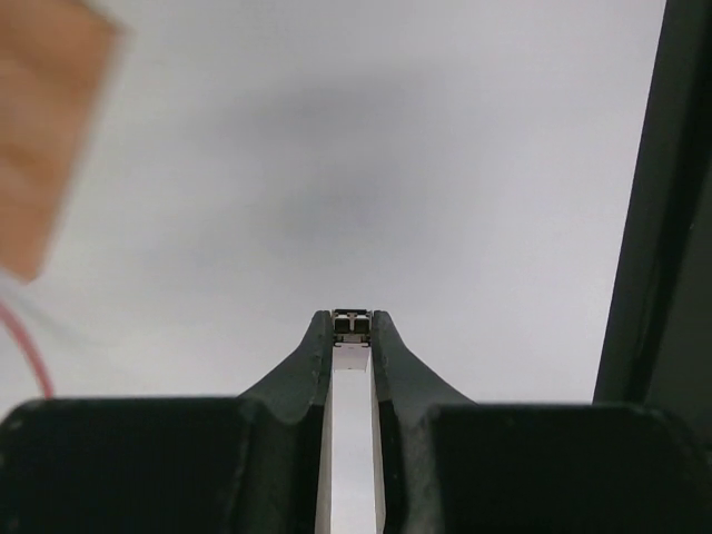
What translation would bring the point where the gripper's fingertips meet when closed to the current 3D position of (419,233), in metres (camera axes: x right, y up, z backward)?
(0.038, 0.040, -0.114)

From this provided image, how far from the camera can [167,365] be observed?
37.4 cm

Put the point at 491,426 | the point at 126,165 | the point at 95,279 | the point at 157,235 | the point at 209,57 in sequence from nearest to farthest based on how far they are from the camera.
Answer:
the point at 491,426
the point at 209,57
the point at 126,165
the point at 157,235
the point at 95,279

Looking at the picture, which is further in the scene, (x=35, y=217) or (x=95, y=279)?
(x=95, y=279)

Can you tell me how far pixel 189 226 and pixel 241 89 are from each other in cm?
9.9

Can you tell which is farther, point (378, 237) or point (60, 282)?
point (60, 282)

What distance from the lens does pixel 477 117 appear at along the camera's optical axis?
218mm

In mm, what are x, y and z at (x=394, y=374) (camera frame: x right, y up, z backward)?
(7, -22, -90)

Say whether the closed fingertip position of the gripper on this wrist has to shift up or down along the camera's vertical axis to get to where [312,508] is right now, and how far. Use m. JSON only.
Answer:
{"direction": "down", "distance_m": 0.023}

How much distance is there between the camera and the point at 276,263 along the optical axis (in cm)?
29.0

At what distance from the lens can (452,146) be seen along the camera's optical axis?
229mm

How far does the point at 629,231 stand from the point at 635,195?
23mm

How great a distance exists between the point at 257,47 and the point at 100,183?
5.37 inches

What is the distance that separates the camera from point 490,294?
28.5cm

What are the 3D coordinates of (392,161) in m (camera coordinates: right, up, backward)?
(0.018, 0.059, -0.238)

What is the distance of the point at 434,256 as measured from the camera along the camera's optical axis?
0.272m

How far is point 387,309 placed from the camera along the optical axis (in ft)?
0.995

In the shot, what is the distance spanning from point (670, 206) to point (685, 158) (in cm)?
2.8

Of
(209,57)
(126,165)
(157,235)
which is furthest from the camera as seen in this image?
(157,235)

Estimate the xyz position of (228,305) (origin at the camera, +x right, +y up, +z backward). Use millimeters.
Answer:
(-97, -26, -319)

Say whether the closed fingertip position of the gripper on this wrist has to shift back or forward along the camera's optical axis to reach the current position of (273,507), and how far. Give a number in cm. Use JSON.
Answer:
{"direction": "back", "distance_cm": 9.4}

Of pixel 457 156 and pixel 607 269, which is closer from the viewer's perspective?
pixel 457 156

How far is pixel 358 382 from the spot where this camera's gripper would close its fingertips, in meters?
0.218

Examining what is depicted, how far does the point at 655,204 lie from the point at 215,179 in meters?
0.250

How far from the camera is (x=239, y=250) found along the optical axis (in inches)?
11.31

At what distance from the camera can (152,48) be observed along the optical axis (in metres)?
0.216

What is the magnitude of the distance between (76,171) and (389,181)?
193 mm
